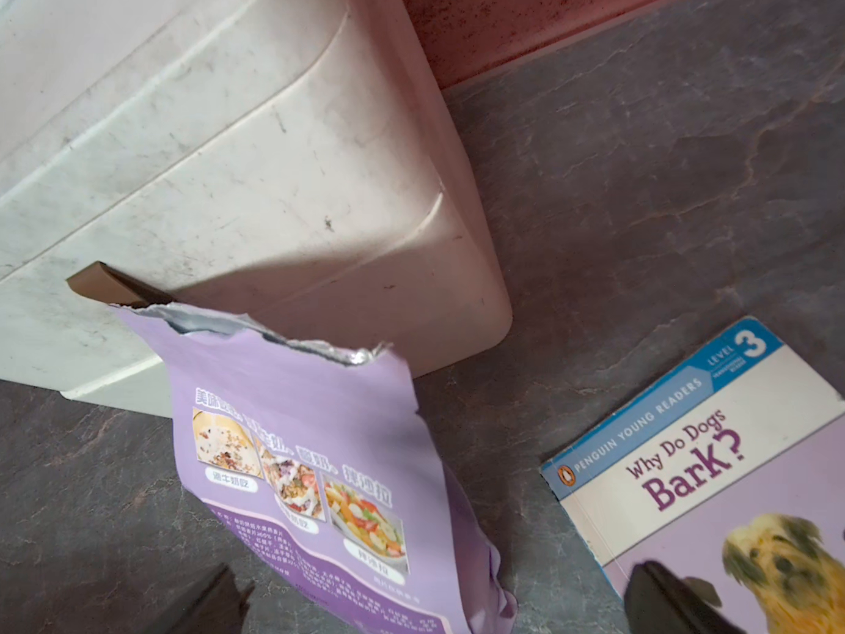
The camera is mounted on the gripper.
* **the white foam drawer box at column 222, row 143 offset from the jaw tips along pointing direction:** 81 millimetres.
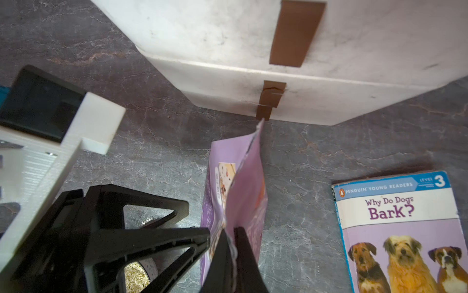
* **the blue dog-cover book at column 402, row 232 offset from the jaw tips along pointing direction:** 103 millimetres.
